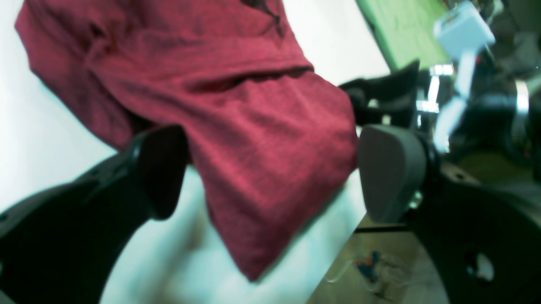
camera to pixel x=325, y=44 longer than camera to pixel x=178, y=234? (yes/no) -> yes
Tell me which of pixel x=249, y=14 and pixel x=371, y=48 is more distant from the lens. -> Checking pixel x=249, y=14 against pixel x=371, y=48, the farther from the camera turns out to be pixel x=371, y=48.
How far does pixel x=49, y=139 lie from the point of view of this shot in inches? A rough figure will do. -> Relative to the camera, pixel x=49, y=139 sits at a depth of 5 in.
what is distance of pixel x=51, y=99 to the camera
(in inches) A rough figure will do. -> The estimated depth of pixel x=51, y=99 from the camera is 5 in.
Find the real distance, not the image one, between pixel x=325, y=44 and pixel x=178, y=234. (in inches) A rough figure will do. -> Straight-line distance, pixel x=325, y=44 to pixel x=178, y=234: 12 in.
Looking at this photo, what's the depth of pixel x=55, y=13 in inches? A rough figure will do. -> In this image, the depth of pixel x=55, y=13 is roughly 5 in.
